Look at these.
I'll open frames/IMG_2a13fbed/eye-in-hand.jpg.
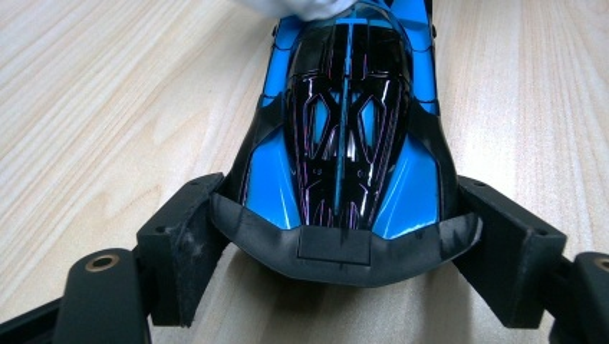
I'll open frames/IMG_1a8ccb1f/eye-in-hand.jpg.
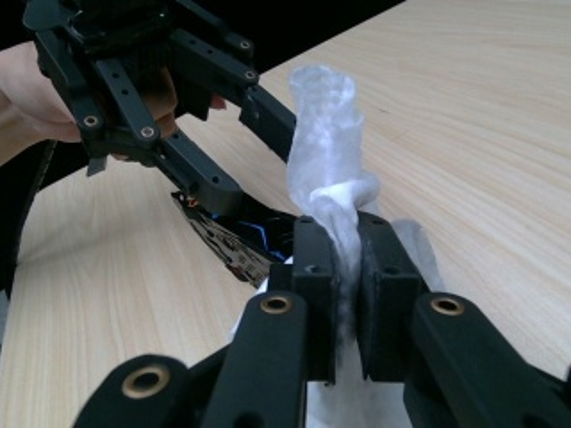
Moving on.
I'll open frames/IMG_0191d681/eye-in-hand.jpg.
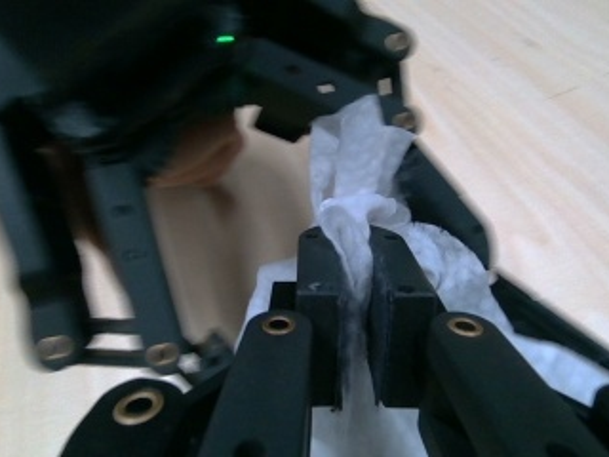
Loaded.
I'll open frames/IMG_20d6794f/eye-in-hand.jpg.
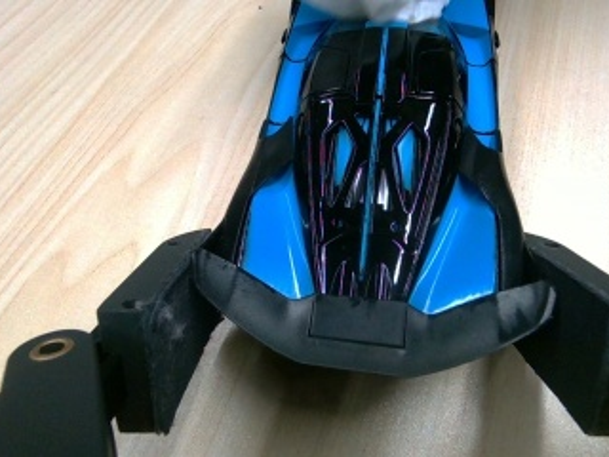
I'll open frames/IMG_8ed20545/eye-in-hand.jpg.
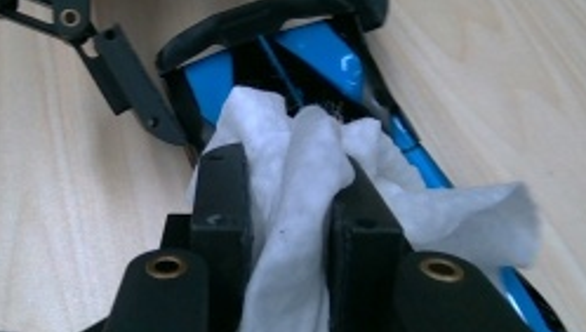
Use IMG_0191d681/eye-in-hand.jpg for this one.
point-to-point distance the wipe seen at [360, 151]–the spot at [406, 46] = 4.5 centimetres.
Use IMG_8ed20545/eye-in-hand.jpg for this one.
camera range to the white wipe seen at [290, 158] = 8.7 centimetres.
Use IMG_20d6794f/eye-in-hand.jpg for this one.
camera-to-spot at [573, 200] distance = 11.8 centimetres.
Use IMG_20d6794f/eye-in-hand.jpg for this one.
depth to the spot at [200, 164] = 14.4 centimetres.
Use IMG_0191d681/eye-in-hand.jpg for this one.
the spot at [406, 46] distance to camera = 11.5 centimetres.
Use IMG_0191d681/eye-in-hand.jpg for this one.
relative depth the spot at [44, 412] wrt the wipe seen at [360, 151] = 5.2 centimetres.
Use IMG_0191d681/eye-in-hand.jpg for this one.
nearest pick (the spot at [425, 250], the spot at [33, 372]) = The spot at [425, 250].
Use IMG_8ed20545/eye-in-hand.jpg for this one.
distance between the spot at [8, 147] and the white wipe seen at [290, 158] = 13.5 centimetres.
